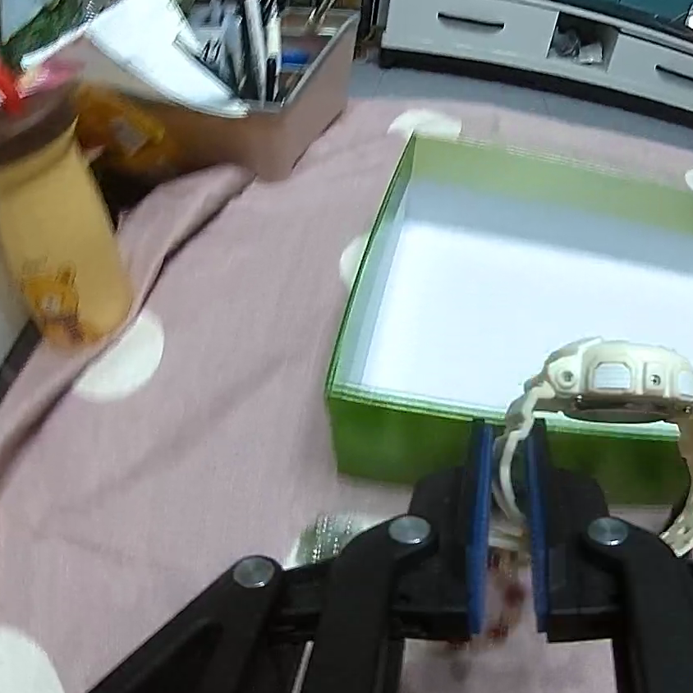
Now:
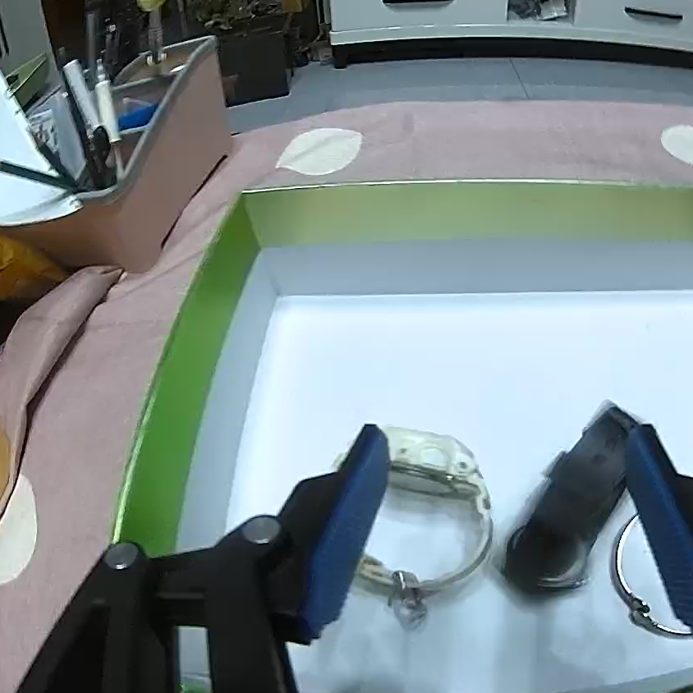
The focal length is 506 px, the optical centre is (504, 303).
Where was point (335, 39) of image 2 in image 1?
[386, 41]
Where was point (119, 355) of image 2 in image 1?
[259, 236]
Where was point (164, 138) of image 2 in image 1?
[316, 81]
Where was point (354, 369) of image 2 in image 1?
[468, 277]
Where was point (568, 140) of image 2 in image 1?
[617, 163]
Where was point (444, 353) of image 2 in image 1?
[533, 279]
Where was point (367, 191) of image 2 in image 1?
[507, 154]
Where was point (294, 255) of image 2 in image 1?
[434, 189]
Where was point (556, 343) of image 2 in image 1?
[608, 288]
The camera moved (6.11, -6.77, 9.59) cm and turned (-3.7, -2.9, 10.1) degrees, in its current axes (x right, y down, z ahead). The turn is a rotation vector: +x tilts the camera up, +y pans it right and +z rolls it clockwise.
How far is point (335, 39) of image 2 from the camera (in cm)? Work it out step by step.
Same point in image 1: (386, 41)
Lens distortion: too large to triangulate
Depth ≈ 148.2 cm
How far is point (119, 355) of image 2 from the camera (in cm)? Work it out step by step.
Same point in image 1: (259, 236)
Lens distortion: too large to triangulate
Depth ≈ 22.7 cm
